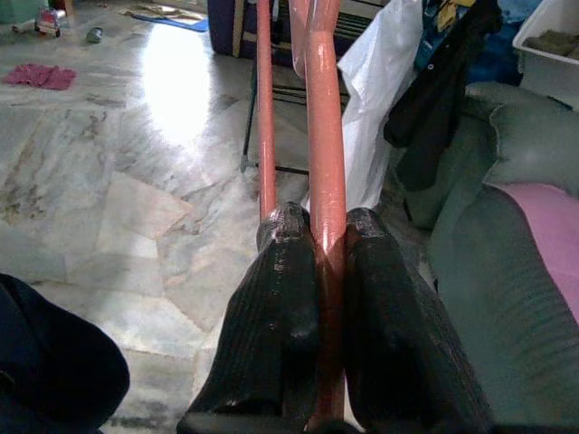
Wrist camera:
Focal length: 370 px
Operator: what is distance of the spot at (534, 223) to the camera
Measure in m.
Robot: About 0.693 metres.
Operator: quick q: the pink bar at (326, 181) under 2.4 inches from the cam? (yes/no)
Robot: no
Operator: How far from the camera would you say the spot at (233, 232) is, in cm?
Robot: Approximately 110.6 centimetres.
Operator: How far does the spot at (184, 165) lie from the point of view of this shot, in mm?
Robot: It's about 1318 millimetres away.
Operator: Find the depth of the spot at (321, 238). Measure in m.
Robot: Around 0.084 metres.
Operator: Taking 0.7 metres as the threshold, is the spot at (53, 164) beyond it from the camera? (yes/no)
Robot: yes
